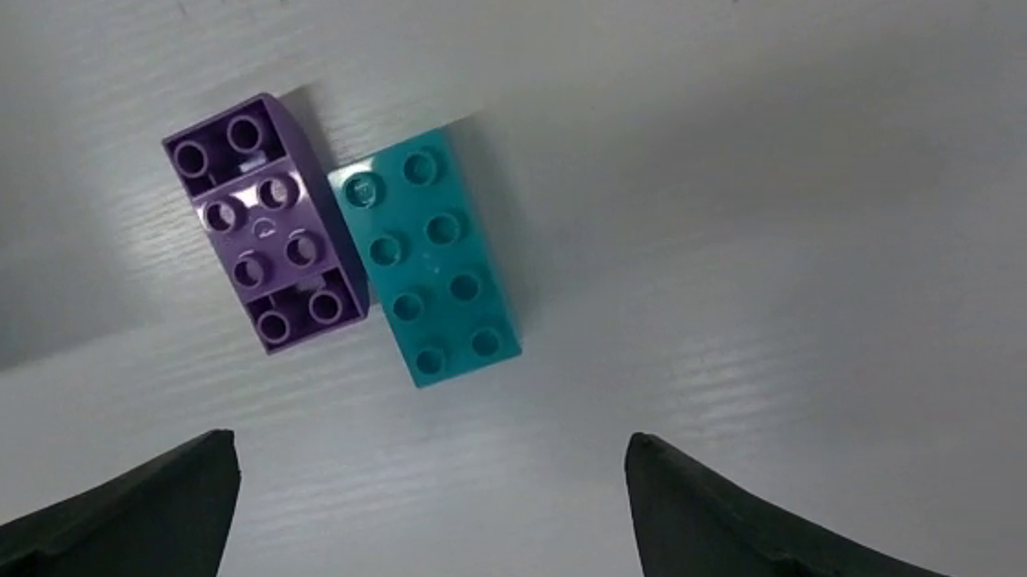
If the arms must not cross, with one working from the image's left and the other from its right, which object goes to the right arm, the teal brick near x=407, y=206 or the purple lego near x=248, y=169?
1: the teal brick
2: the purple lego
1
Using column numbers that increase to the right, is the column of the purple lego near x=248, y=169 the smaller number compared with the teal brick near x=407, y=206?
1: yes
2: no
1
